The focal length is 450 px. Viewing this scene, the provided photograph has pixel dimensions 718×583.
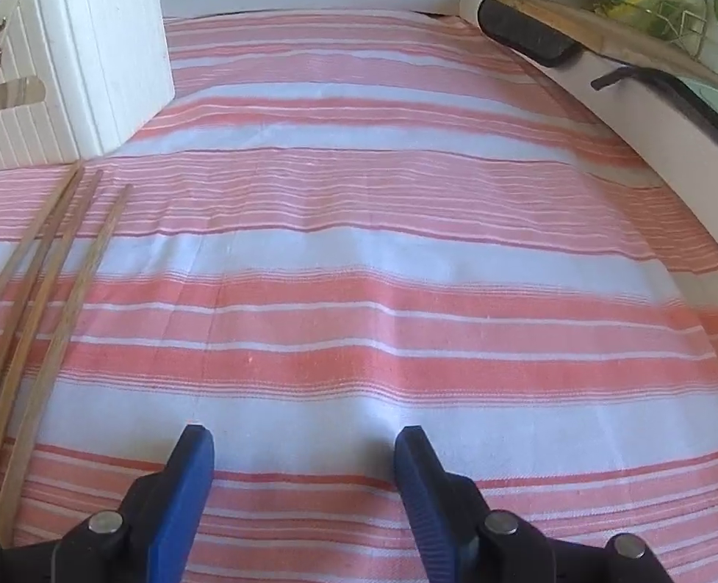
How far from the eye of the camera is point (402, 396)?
0.450 feet

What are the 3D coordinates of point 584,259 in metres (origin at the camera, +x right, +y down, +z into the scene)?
(0.106, -0.016, 0.193)

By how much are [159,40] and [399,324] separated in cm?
28.1

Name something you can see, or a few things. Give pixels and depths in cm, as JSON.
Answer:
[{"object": "chopsticks", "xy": [30, 321], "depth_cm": 14.7}]

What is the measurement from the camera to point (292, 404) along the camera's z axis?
0.133m

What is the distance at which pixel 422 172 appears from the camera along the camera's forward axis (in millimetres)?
235

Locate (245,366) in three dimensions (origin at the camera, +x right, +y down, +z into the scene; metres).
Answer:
(-0.037, 0.024, 0.142)

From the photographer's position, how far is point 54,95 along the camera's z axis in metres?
0.209

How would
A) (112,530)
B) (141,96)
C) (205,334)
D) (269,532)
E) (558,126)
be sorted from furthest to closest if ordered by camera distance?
(558,126) → (141,96) → (205,334) → (269,532) → (112,530)

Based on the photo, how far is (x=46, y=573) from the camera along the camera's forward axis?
0.054m

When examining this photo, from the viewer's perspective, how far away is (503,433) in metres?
0.130

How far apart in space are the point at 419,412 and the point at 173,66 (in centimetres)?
41.8

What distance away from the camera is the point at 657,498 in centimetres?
11.2

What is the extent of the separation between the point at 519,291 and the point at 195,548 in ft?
0.484

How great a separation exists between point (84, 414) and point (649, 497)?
0.610 feet

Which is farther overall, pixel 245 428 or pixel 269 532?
pixel 245 428

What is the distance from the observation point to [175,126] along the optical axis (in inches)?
10.81

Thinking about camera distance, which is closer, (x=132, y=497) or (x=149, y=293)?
(x=132, y=497)
